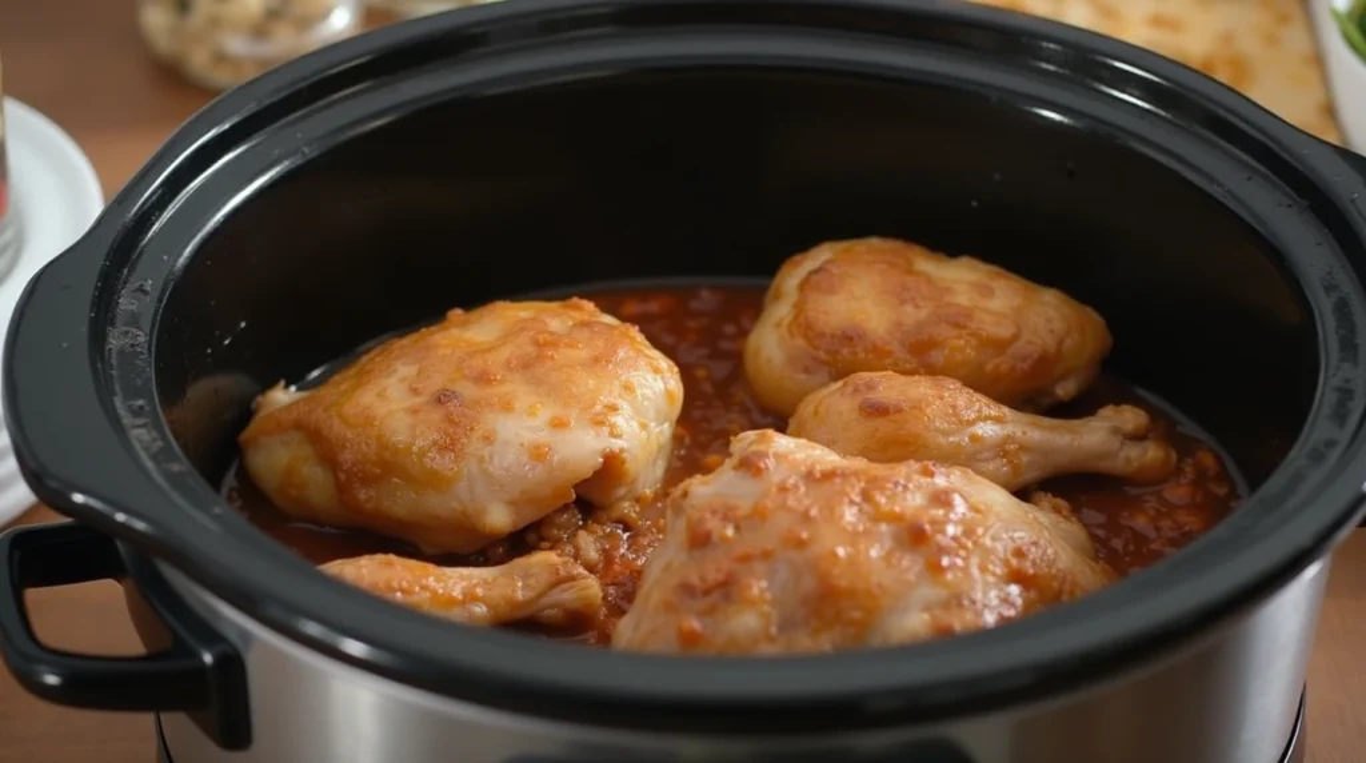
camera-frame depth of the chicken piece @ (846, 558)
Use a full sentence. Seen from the camera, the chicken piece @ (846, 558) lies at a depth of 65.3 cm.
